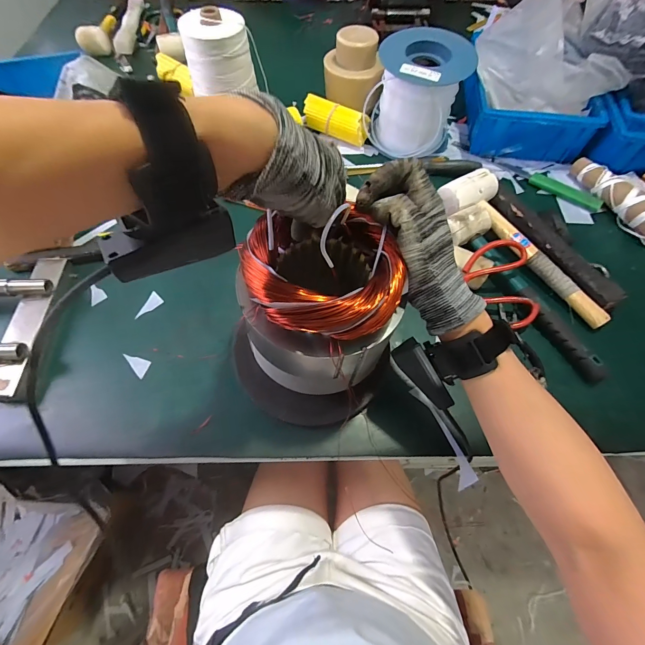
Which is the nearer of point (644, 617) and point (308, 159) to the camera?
point (308, 159)

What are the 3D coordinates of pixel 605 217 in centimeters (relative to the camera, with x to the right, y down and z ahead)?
(45.9, -17.1, 54.6)

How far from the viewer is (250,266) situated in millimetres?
275

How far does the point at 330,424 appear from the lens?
15.59 inches

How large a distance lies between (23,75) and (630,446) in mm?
1116

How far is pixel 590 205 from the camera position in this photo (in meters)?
0.55

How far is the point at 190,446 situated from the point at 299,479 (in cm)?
23.7

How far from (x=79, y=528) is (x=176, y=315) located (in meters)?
0.53

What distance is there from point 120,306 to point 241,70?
1.406 feet

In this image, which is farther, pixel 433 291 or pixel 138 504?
pixel 138 504

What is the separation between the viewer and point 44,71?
0.64m

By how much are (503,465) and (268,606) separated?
30.5cm

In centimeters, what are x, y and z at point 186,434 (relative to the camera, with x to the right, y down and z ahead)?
(-16.1, 13.3, 39.8)

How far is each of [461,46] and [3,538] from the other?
1.27 meters

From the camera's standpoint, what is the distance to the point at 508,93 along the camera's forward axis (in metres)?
0.58

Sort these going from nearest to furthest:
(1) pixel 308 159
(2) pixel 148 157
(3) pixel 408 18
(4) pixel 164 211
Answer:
(2) pixel 148 157 < (4) pixel 164 211 < (1) pixel 308 159 < (3) pixel 408 18

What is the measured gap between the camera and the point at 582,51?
0.56 m

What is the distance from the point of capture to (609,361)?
0.43 metres

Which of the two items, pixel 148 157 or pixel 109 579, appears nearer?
pixel 148 157

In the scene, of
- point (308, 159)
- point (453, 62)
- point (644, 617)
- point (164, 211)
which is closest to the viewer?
point (164, 211)

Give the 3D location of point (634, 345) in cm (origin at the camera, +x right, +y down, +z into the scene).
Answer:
(40.9, 3.0, 44.1)

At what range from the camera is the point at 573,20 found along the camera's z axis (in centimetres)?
56.3

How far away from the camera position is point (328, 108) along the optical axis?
61.4 centimetres
